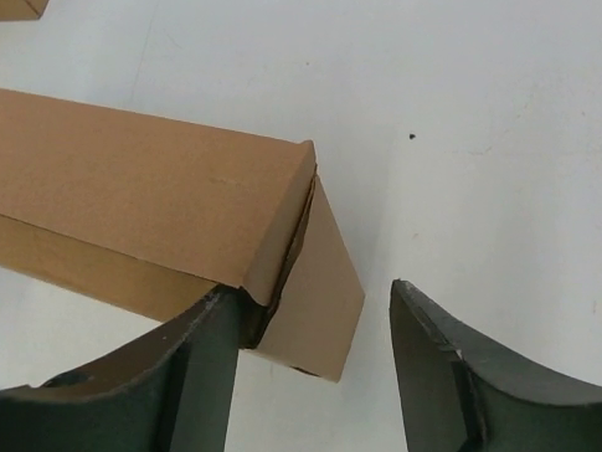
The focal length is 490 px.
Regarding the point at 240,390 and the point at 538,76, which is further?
the point at 538,76

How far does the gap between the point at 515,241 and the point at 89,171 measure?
0.874ft

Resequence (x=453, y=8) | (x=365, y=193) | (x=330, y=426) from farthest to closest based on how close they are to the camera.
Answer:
(x=453, y=8), (x=365, y=193), (x=330, y=426)

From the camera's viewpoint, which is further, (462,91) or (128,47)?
(128,47)

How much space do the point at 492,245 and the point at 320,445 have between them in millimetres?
172

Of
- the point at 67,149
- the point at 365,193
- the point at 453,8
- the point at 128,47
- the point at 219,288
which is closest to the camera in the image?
the point at 219,288

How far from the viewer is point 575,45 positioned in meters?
0.36

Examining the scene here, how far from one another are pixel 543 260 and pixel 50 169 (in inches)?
11.27

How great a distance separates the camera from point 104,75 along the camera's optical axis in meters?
0.45

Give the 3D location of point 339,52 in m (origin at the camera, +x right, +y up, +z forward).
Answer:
(0.032, 0.144, 0.406)

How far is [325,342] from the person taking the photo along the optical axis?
0.25 meters

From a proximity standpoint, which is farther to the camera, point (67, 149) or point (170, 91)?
point (170, 91)

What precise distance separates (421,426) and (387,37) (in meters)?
0.36

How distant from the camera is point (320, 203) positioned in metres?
0.18

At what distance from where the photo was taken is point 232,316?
0.14 metres

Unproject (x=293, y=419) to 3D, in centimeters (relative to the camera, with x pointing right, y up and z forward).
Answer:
(-0.5, -12.4, 30.9)

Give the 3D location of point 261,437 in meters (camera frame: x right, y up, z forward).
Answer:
(-0.025, -0.136, 0.309)

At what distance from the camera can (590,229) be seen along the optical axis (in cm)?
31.1

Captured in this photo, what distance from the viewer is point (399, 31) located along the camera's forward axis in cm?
40.0

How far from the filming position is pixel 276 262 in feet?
0.51

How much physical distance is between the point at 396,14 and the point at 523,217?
0.20m

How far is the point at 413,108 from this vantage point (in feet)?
1.22

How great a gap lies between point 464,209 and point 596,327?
0.363 ft
